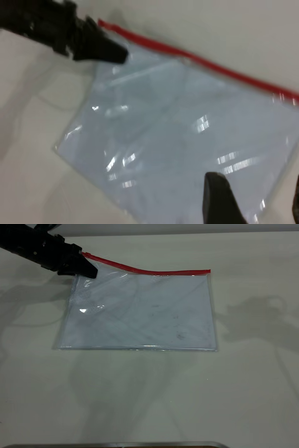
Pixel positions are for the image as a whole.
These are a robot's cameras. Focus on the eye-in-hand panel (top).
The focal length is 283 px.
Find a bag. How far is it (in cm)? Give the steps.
Location: (177, 126)
Opposite edges: (79, 109), (275, 186)
Span in the image = √((275 - 79)² + (186 - 109)²) = 211 px
Actual span ≈ 28.2 cm
Distance from the camera = focal length · actual span / span in the image = 283 · 28.2 / 211 = 37.8 cm
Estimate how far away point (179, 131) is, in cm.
35.3
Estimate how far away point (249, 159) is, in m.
0.311
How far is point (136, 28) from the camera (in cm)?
44.2
